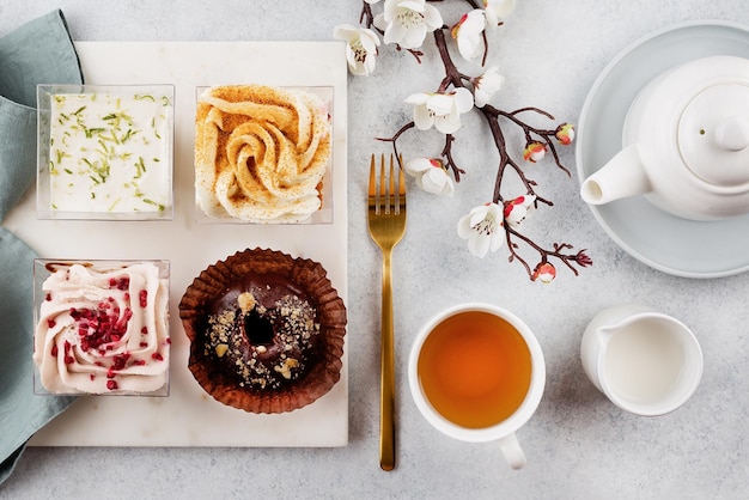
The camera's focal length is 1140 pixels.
What's the depth of the chocolate donut in this frame? Answer in metres.
Answer: 0.650 meters.
Does the pink whipped cream dessert fall at a range of less than 1 meter from the camera? (Y/N)
Answer: Y.
Report the depth value at point column 229, row 267. Answer in metres.
Answer: 0.663 meters.
Could you estimate how far the cup of tea seen at column 477, row 376 is from the camera? Answer in metres.
Answer: 0.672 meters.
What's the distance to the gold fork from the camera position? Answer in metres.
Answer: 0.685 meters.
Find the depth of the square glass container seen at column 257, row 150. Answer in metres.
Answer: 0.636 meters.
What distance is the glass dessert dish seen at column 263, row 154 from the camera at? Answer in metres.
Answer: 0.641 meters.
